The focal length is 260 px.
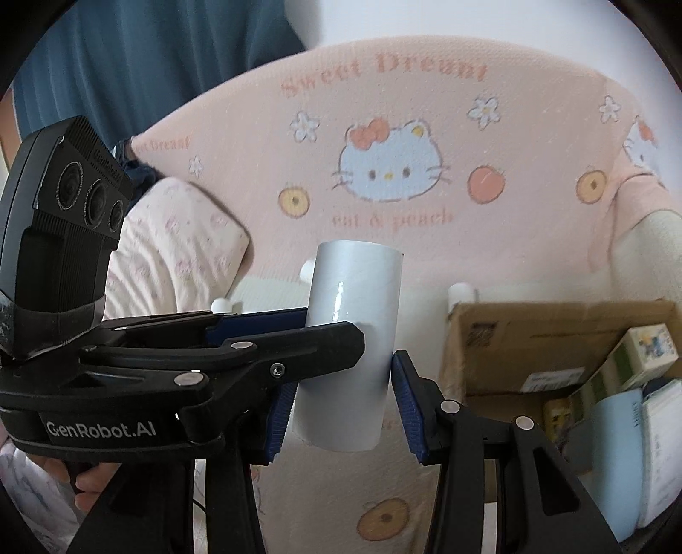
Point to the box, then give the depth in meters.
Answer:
[511,323], 0.195 meters

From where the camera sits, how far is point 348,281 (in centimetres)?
10.8

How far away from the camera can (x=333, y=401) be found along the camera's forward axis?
105 millimetres

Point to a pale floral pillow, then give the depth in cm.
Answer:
(179,238), 44.7 cm

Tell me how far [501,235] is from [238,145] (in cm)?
53.1

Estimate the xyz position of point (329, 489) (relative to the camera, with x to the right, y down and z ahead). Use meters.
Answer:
(-0.015, 0.231, 0.232)

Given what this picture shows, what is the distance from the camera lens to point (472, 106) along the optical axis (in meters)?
0.319

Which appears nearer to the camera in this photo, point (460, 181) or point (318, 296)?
point (318, 296)

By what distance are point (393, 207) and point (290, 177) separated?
203 millimetres

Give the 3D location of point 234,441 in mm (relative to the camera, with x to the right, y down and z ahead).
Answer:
(-31, 44, 60)

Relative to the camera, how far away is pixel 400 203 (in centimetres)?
45.2

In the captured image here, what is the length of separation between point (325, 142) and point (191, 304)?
0.387 meters

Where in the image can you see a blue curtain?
[149, 64]

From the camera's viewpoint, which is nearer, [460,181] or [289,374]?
[289,374]

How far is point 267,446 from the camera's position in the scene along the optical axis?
65 mm

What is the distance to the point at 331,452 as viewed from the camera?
0.266 metres

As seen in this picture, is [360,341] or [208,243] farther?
[208,243]

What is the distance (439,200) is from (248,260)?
42.5 cm

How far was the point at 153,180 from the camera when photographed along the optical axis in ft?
1.671

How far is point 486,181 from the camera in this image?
0.382m
